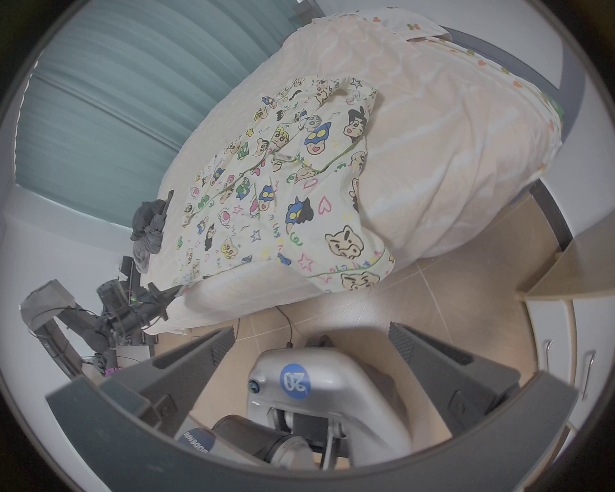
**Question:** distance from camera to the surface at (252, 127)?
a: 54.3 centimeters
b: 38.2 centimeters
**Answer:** b: 38.2 centimeters

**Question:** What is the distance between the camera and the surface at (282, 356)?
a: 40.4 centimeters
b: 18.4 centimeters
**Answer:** a: 40.4 centimeters

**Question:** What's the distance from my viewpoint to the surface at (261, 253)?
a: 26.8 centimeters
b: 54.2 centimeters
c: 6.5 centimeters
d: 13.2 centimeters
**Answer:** a: 26.8 centimeters

